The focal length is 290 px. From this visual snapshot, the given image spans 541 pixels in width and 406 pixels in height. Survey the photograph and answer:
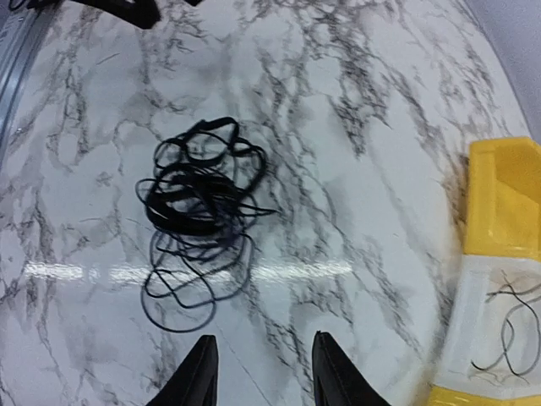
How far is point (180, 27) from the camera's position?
0.955 ft

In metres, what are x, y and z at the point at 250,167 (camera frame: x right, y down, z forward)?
(-0.011, -0.029, 0.252)

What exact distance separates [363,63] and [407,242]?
20.4 centimetres

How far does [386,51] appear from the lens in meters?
0.31

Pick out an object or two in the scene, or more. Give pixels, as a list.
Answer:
- thin black wire [507, 326]

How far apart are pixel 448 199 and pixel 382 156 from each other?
87 millimetres

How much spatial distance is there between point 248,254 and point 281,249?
2.8 centimetres

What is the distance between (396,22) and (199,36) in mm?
267

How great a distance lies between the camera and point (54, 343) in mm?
196

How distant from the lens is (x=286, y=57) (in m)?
0.29

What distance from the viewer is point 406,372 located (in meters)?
0.22

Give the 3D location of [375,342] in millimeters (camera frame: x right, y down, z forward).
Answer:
(98, 123, 222)

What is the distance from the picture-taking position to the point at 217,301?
22.2cm

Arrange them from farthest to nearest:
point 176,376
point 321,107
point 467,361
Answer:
point 321,107
point 467,361
point 176,376

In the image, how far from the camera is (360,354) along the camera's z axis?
21.8 cm

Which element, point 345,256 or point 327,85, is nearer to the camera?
point 345,256

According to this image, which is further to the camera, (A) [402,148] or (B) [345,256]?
(A) [402,148]

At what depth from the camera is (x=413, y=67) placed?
1.000 ft
